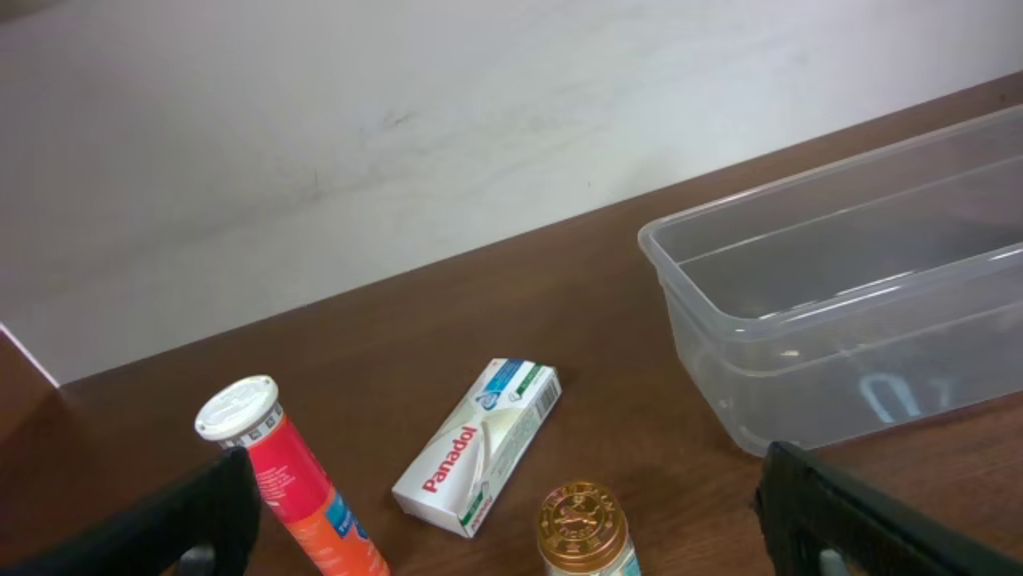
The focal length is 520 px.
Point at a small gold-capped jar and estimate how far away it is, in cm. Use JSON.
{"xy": [582, 528], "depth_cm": 21.0}
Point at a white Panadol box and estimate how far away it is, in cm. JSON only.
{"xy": [477, 445], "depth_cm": 30.5}
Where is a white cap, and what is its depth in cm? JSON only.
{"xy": [237, 407], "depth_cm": 20.2}
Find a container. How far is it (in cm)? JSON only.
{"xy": [831, 320], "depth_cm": 22.3}
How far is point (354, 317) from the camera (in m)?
0.564
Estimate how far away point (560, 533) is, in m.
0.212
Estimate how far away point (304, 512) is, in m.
0.218
